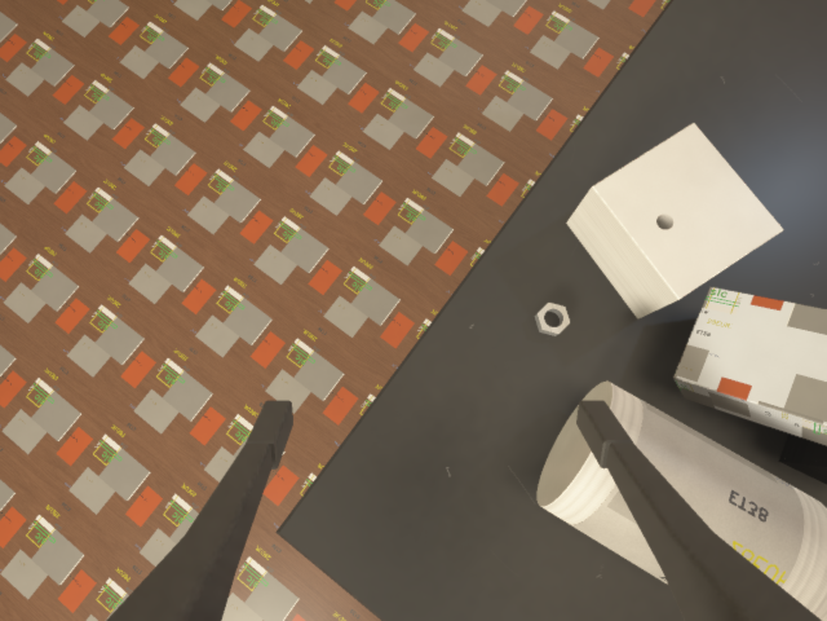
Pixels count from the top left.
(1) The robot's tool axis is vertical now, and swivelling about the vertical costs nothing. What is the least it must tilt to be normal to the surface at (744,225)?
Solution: 0°
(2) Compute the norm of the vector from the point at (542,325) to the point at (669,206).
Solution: 9 cm
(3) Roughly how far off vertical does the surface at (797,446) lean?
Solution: 0°
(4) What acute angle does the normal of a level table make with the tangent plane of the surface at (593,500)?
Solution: 55°
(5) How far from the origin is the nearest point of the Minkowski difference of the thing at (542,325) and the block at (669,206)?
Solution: 3 cm
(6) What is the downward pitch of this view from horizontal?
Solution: 78°
